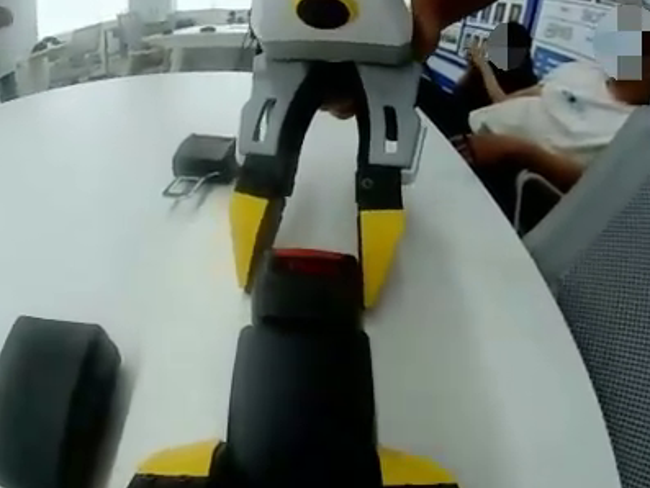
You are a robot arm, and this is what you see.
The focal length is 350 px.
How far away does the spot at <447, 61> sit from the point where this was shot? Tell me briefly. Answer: 232.1 centimeters or so.
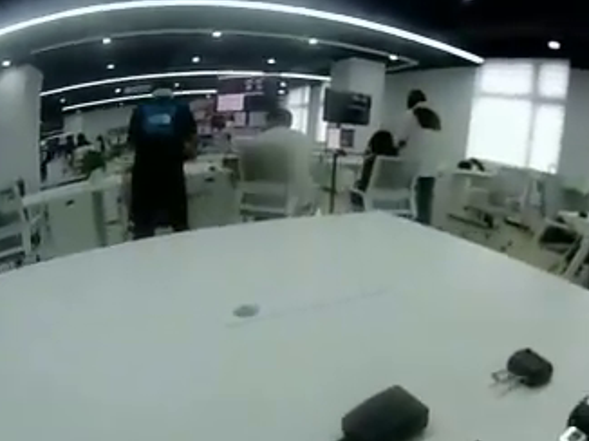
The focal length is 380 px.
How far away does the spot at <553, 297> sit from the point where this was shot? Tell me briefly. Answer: 57.8 centimeters or so.
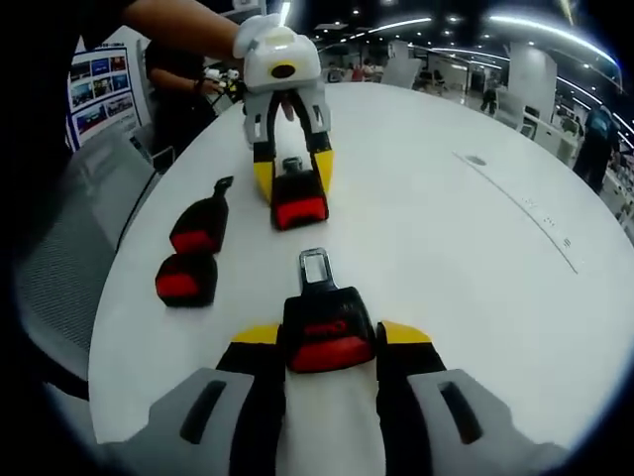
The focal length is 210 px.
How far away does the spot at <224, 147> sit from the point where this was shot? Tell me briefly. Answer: 41.8 centimeters or so.
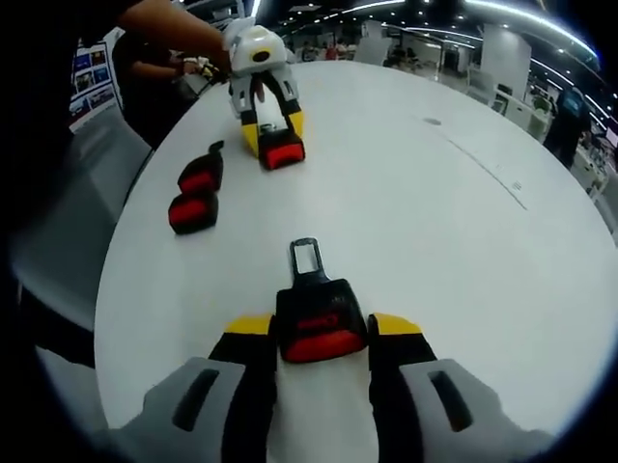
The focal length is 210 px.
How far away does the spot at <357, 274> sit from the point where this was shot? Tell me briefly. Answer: 14.9 centimeters or so.
